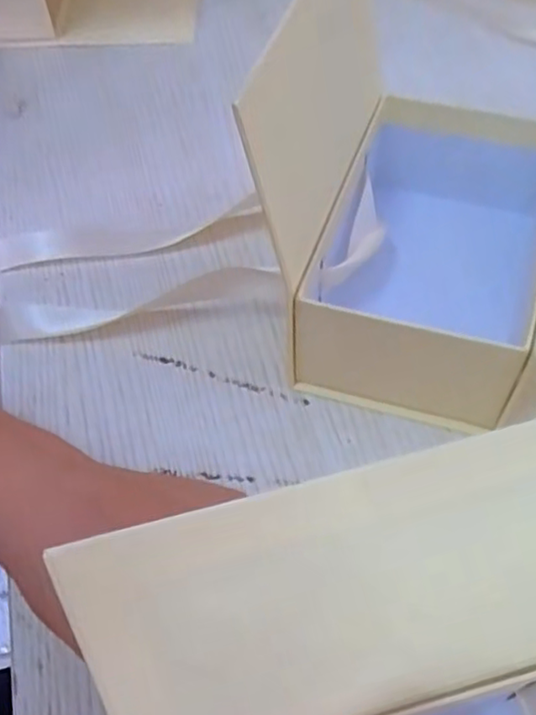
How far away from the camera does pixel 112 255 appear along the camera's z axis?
383 millimetres

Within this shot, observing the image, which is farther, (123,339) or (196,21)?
(196,21)

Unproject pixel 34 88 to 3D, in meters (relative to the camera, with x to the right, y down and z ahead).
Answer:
(-0.157, -0.172, 0.489)

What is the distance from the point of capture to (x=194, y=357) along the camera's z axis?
33.3 cm

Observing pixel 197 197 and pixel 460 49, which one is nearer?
pixel 197 197

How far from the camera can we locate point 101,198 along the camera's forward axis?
0.414m

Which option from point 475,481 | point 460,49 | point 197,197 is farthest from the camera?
point 460,49

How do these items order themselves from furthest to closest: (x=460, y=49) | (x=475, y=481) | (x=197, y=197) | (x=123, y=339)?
(x=460, y=49)
(x=197, y=197)
(x=123, y=339)
(x=475, y=481)

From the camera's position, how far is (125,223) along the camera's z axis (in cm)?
39.9

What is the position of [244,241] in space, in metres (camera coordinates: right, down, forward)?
(-0.013, -0.061, 0.397)

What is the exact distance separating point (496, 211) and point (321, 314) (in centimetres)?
17.2

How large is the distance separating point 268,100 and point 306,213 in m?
0.054

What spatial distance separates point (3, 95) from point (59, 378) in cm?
25.5

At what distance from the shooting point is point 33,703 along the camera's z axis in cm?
22.1

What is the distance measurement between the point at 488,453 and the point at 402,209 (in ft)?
0.913

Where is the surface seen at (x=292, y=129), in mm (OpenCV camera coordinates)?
(10, -81, 267)

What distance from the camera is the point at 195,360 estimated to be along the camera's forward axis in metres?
0.332

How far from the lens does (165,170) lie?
431 mm

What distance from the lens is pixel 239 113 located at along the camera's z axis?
222 millimetres

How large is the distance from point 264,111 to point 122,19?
0.374 meters

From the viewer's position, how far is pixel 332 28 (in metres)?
0.303

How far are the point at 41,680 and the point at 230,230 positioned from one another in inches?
10.38
